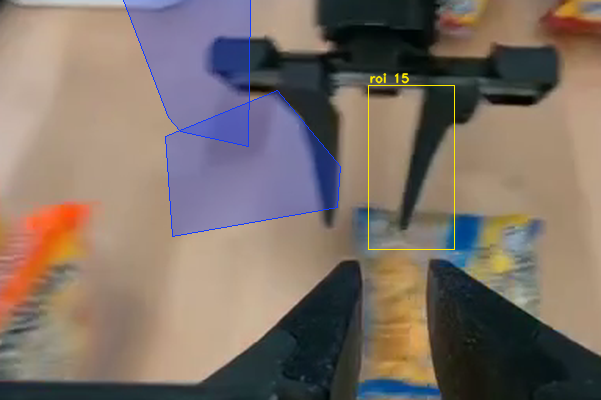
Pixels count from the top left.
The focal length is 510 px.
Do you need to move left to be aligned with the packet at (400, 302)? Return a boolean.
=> False
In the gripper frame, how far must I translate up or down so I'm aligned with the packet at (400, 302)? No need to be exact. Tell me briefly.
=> Looks like 10 centimeters down.
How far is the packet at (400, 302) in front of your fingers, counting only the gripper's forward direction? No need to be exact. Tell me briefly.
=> 16 centimeters or so.
